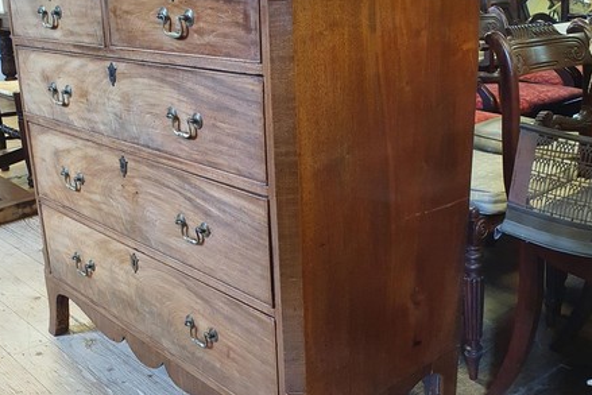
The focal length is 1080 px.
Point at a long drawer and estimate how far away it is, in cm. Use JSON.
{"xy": [153, 105], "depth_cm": 223.8}
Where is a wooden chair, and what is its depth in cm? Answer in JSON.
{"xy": [503, 151], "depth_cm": 244.3}
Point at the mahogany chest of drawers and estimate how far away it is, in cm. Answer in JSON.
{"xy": [258, 165], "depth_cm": 202.2}
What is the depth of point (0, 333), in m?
2.96
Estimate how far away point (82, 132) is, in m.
2.50
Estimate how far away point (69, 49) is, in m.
2.45
